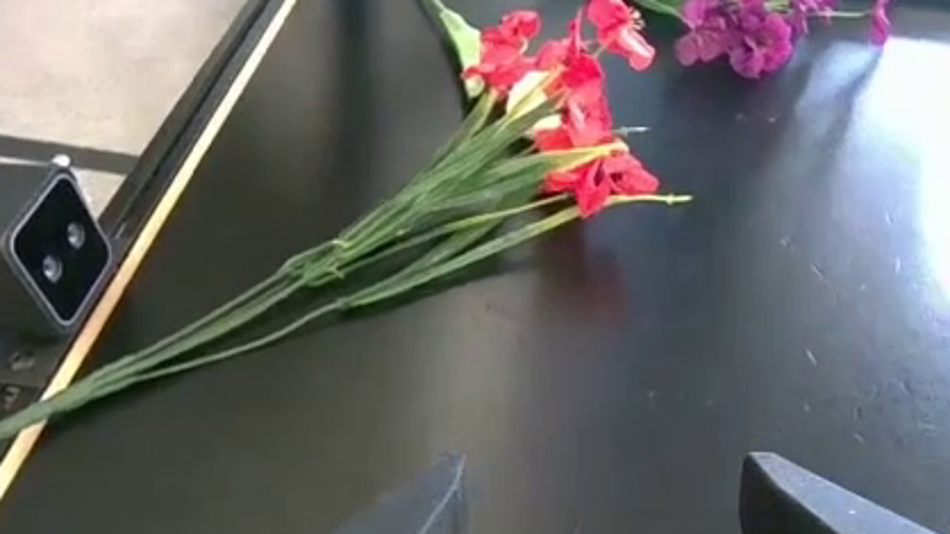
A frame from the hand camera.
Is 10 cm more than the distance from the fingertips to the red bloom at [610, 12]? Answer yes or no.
No
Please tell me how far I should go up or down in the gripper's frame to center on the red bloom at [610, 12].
8.8 cm up
